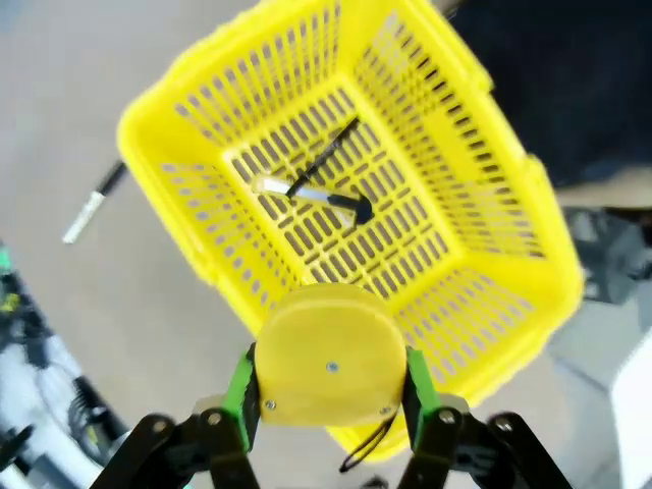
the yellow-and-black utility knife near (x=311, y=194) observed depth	421 millimetres
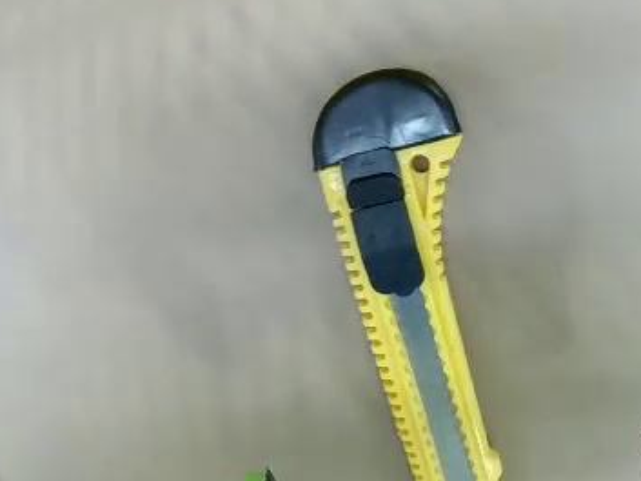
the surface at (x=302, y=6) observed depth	162 millimetres
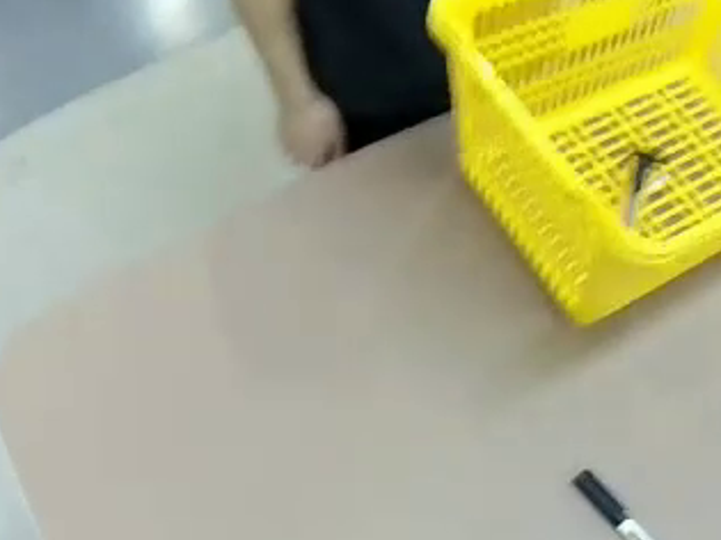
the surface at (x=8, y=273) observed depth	1705 millimetres
